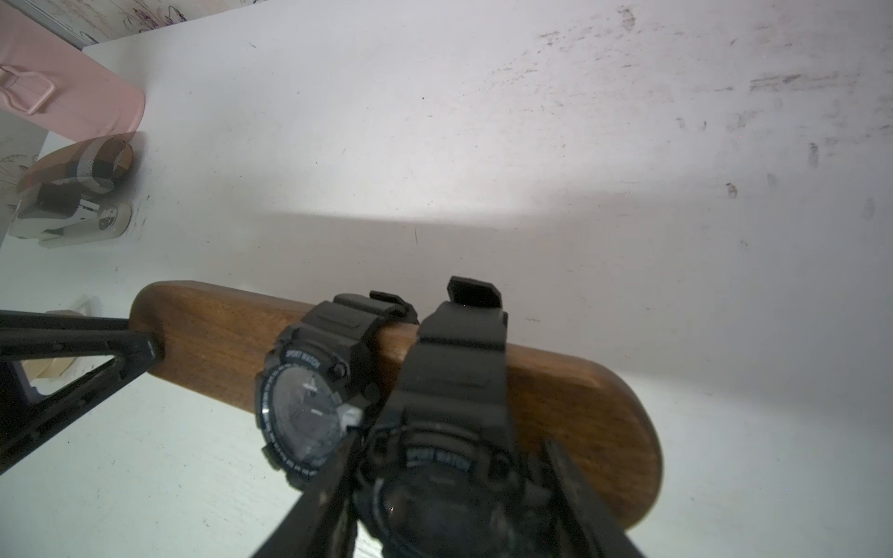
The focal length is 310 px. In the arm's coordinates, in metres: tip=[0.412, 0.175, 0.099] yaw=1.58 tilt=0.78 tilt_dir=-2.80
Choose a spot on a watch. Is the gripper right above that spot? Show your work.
Watch: pixel (317, 392)
Where the gripper would land: (451, 455)
Offset right in the image ≈ -0.045 m
Offset up in the image ≈ 0.016 m
Image right, in the arm's axes = (cos(yaw), sin(yaw)) = (cos(1.58), sin(1.58)) = (-0.009, 1.000)
Image up, in the arm's axes = (-sin(yaw), cos(yaw)) = (-1.000, -0.009)
Move = offset right × image right + offset up × image up = -0.045 × (-0.009, 1.000) + 0.016 × (-1.000, -0.009) = (-0.016, -0.045) m
New position = tip + move = (0.412, 0.175) + (-0.016, -0.045) = (0.396, 0.130) m
Length of the move = √((-0.016)² + (-0.045)²) = 0.048 m
Lined up (within 0.02 m)? 0.048 ≥ 0.02, so no
